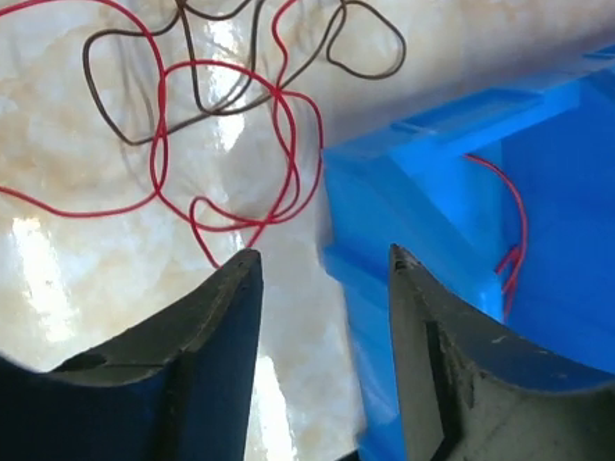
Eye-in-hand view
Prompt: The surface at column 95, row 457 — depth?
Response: Measured from the camera, the surface at column 95, row 457 is 0.053 m away.

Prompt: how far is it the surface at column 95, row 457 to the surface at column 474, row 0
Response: As the crow flies, the surface at column 95, row 457 to the surface at column 474, row 0 is 0.304 m.

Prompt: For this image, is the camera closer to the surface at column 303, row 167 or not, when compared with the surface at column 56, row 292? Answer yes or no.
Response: No.

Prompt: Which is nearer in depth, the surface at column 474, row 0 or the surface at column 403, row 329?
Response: Comparing the surface at column 474, row 0 with the surface at column 403, row 329, the nearer to the camera is the surface at column 403, row 329.

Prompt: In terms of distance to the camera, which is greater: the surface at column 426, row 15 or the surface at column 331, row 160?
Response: Checking the surface at column 426, row 15 against the surface at column 331, row 160, the farther from the camera turns out to be the surface at column 426, row 15.

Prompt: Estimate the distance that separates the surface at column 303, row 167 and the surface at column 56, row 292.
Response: Measured in 3D, the distance from the surface at column 303, row 167 to the surface at column 56, row 292 is 0.123 m.

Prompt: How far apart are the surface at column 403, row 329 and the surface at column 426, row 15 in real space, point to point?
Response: From the surface at column 403, row 329 to the surface at column 426, row 15 it is 0.217 m.

